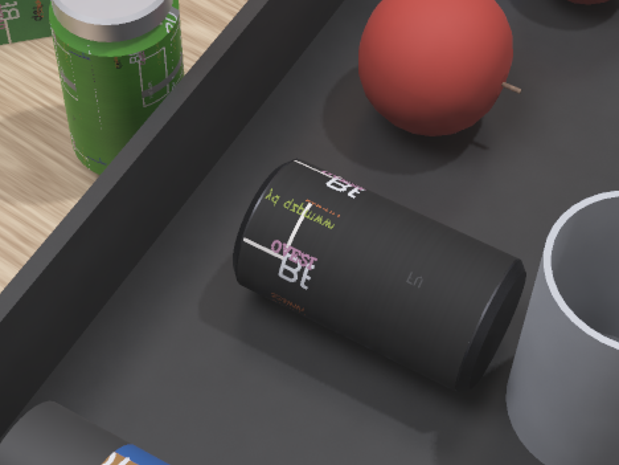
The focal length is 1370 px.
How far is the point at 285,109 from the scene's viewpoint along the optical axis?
73.5cm

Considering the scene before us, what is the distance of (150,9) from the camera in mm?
618

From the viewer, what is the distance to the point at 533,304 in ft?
1.86

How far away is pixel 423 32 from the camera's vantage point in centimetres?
66.5

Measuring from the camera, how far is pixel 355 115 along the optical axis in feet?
2.40

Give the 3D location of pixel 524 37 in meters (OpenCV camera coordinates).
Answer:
(0.121, -0.109, 0.769)

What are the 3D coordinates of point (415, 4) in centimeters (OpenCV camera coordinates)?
(5.2, -11.2, 67.1)

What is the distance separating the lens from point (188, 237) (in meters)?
0.68

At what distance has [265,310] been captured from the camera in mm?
660

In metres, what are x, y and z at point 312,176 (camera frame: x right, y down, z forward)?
(0.002, -0.025, 0.627)

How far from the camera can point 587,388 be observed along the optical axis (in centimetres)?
55.3

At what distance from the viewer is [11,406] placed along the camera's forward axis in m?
0.61
